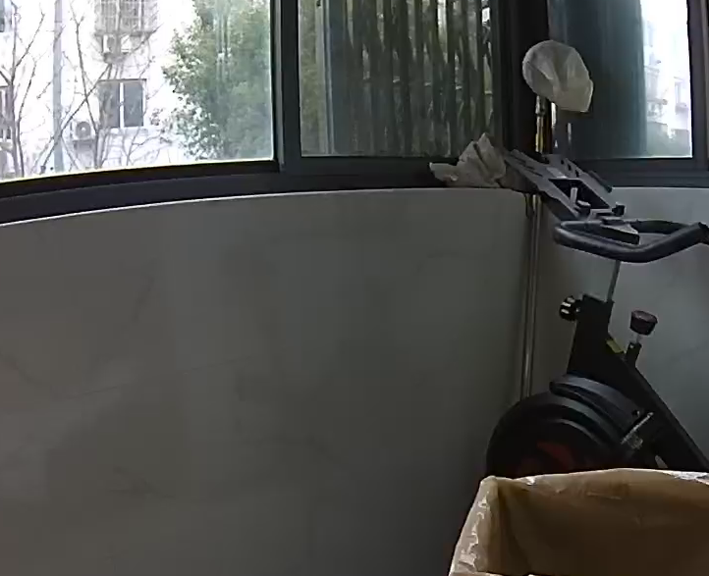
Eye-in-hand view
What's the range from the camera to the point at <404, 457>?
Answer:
Roughly 1646 mm.
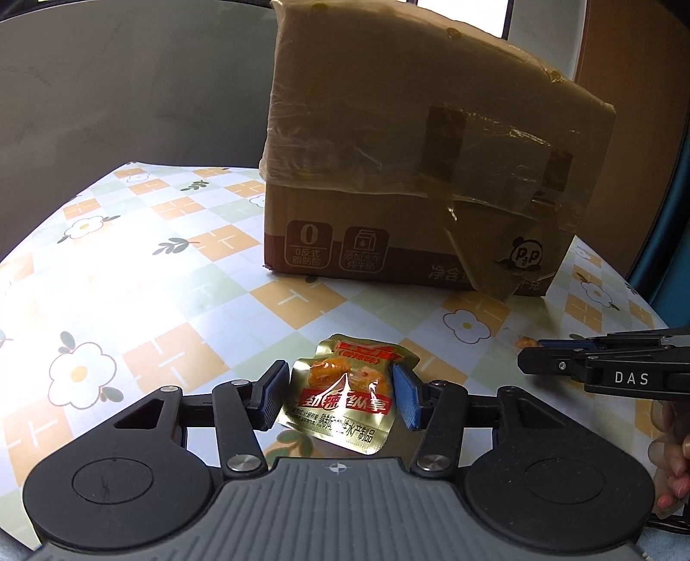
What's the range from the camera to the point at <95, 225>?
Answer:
Roughly 291 mm.
